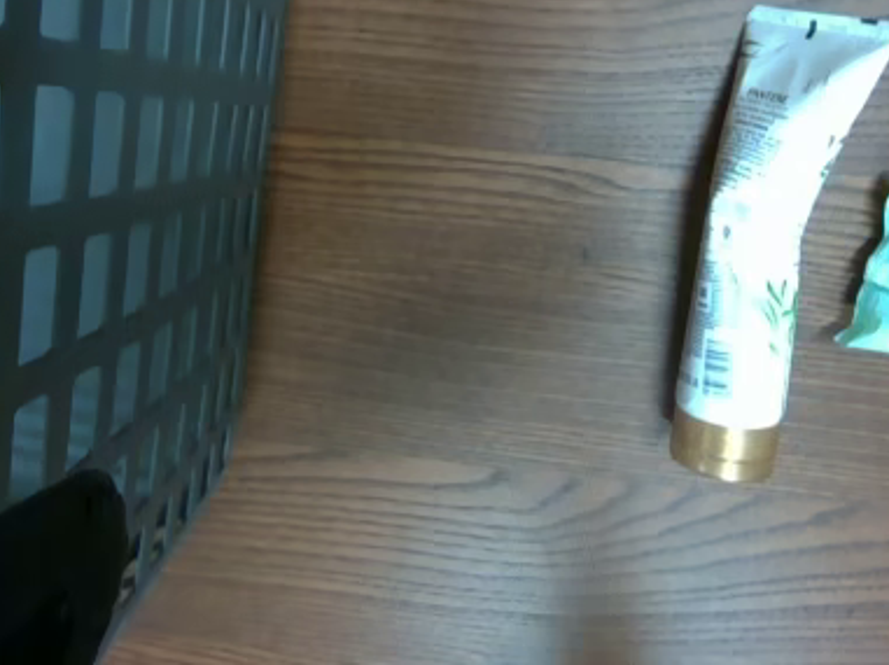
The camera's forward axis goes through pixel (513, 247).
### Along the camera's axes (x right, y up, z forward), how many metres is the white tube from the gripper's fingertips in x, in y, and in z? Make each value positive if it lies on that axis's positive side of the fingertips.
(0.124, 0.109, 0.214)

